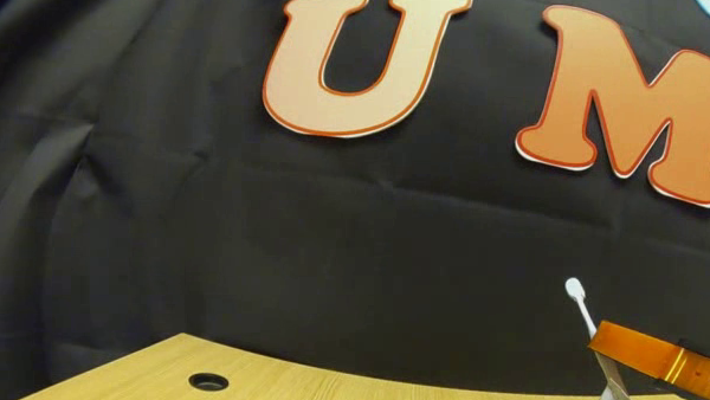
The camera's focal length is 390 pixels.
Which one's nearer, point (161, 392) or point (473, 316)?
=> point (161, 392)
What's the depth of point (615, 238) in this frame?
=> 458 mm
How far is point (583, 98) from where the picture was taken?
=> 483 mm
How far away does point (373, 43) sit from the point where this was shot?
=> 580 mm
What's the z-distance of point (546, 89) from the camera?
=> 501 mm
